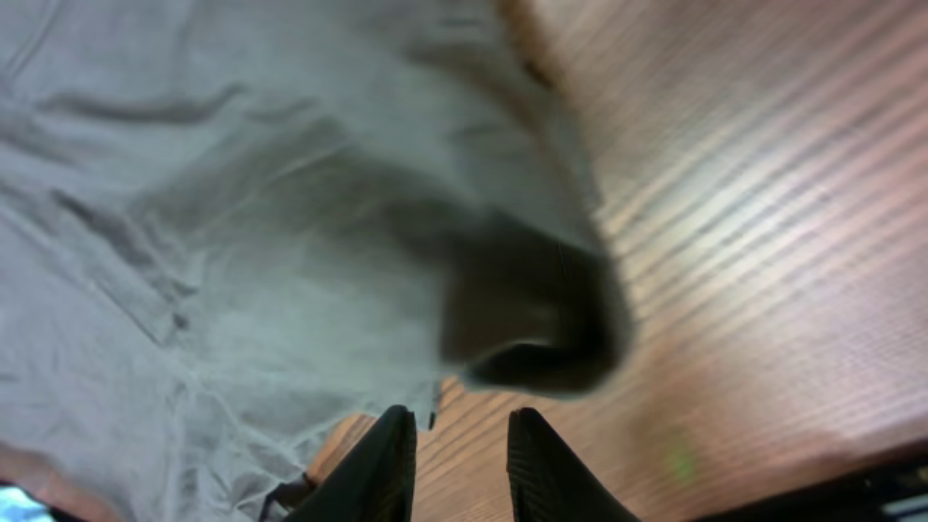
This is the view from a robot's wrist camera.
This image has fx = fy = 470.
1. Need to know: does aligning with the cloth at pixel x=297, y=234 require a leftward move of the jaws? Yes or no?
Yes
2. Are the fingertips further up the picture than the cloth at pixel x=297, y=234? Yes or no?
No
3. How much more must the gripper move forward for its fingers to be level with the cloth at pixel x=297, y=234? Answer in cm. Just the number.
14.0
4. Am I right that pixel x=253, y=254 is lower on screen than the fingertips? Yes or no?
No
